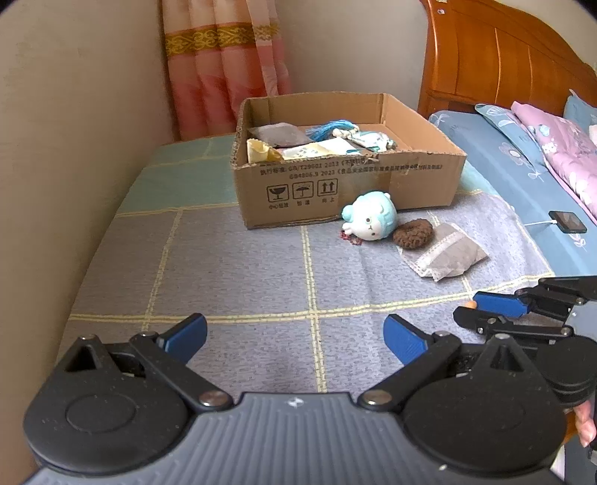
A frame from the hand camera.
Compare the spot at 527,219 with the spot at 236,356: which one is closer to the camera?
=> spot at 236,356
I want to know how far the spot at 480,92 is from the camera. Give it in centimeters. Number only.
=> 84.2
Tell me the distance between the camera and the spot at 234,110. Give it in centimeters. Number only.
=> 65.7
If you stretched a string from the spot at 234,110 straight to the spot at 480,92, how long would it be in centimeters? Number only.
=> 101.0
Tell me how far into the scene the spot at 271,149 sits, measured from the camera. Give it in centimeters. Number only.
=> 23.4
I need to know if the spot at 365,276 is closer than 50 centimetres to the camera. (yes/no)
=> Yes
From the camera's point of view, is the spot at 154,283 more than 40 centimetres away? (yes/no)
=> No
what's the real distance the spot at 365,276 to the spot at 271,149
Give it in centimeters. Number only.
=> 14.1
